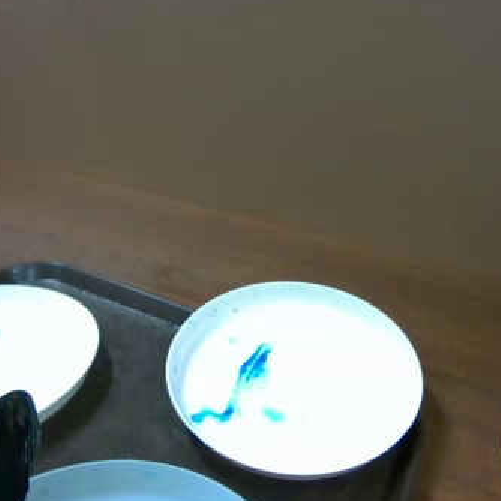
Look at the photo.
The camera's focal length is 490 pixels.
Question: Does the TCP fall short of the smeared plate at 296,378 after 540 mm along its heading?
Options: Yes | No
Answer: No

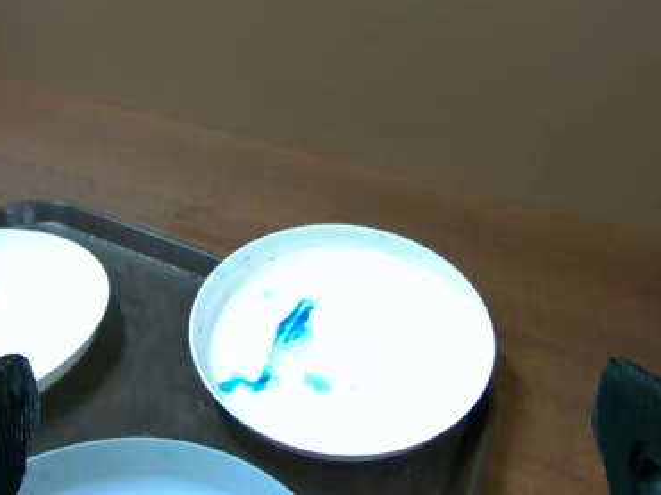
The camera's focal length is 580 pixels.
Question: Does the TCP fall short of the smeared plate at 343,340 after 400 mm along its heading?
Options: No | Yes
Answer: No

